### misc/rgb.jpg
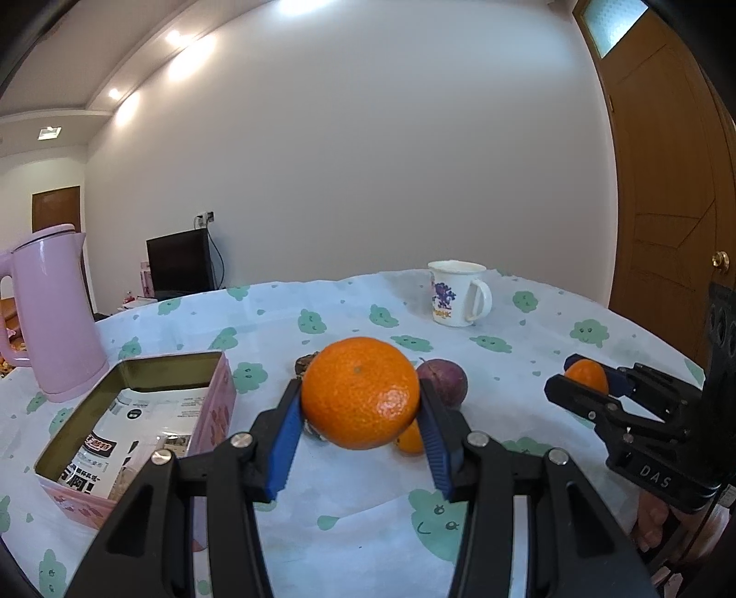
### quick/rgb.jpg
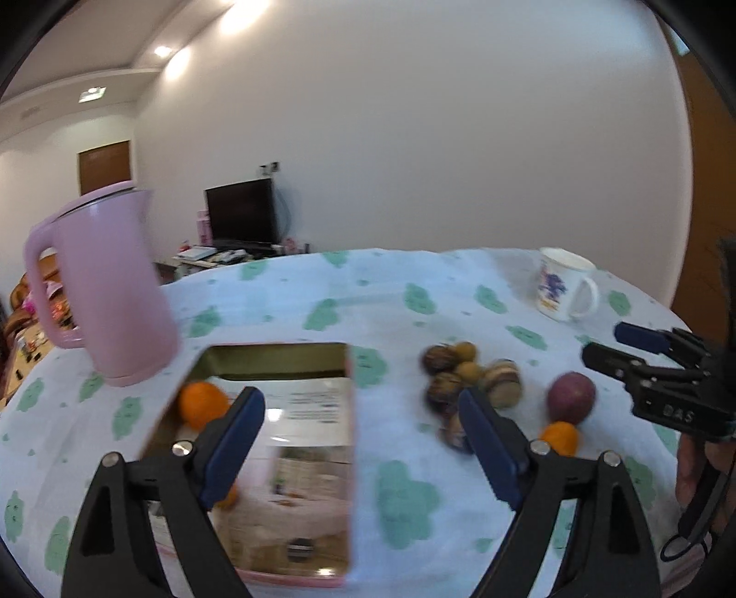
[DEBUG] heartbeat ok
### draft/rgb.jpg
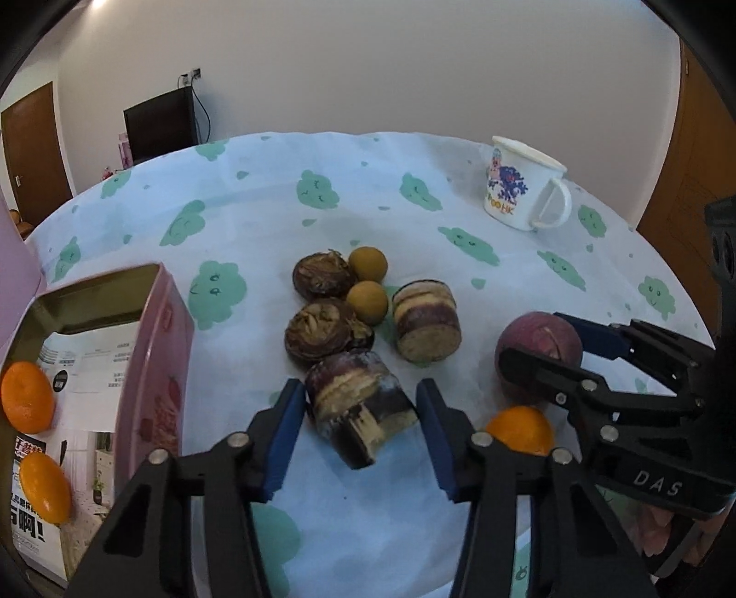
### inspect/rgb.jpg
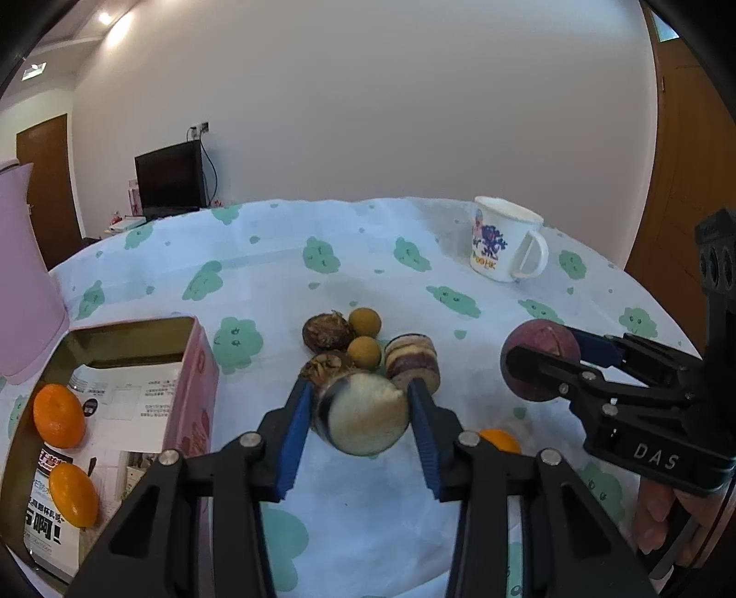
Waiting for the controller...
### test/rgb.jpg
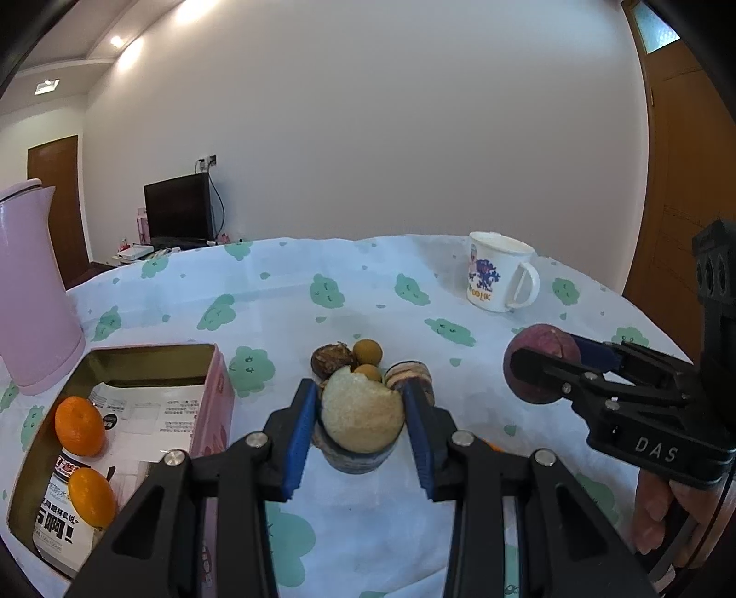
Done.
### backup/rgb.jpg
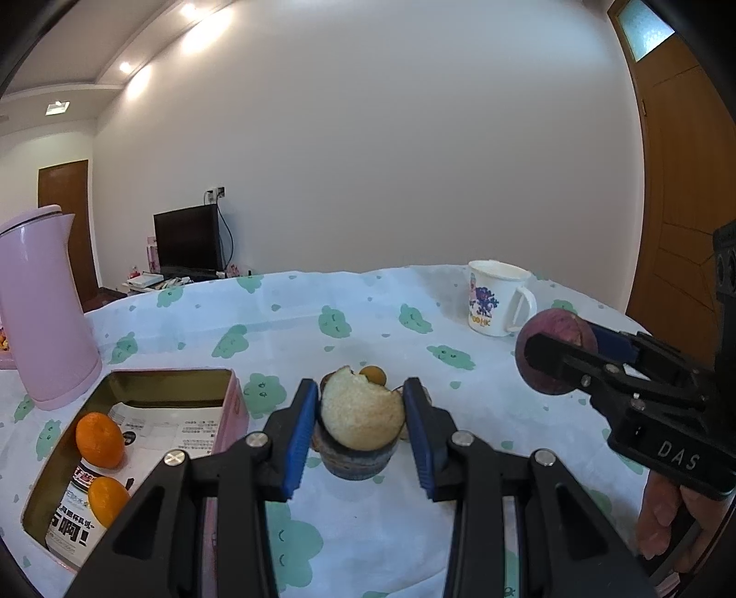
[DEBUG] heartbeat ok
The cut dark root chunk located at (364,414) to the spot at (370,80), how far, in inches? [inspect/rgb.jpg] 54.1 in
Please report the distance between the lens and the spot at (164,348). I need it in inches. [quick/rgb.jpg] 11.3 in
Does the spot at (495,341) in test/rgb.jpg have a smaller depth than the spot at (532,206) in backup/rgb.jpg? Yes
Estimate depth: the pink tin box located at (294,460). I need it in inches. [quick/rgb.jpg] 7.4 in
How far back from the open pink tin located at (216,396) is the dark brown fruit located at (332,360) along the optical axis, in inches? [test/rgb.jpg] 2.5 in
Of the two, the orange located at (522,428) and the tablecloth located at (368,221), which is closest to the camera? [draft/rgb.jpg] The orange
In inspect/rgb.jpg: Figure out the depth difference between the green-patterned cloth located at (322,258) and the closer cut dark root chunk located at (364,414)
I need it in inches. 9.4 in
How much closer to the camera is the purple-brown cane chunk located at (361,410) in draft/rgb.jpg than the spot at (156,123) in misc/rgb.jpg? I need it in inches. 56.7 in
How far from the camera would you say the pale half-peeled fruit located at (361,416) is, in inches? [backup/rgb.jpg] 4.0 in
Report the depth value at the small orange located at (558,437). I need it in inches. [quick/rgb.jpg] 6.1 in
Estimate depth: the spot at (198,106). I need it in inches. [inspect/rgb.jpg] 45.8 in
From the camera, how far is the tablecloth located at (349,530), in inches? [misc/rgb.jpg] 5.2 in
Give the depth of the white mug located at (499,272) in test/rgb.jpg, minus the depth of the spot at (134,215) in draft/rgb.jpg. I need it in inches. 4.4 in
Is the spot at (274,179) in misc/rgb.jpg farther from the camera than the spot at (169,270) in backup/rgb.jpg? No
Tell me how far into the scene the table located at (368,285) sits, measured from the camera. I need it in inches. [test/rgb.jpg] 15.6 in
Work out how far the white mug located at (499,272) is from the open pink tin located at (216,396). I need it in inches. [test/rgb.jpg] 13.6 in
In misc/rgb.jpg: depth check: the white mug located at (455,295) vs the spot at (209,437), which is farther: The white mug located at (455,295)
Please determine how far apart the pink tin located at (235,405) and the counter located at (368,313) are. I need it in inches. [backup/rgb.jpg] 10.3 in
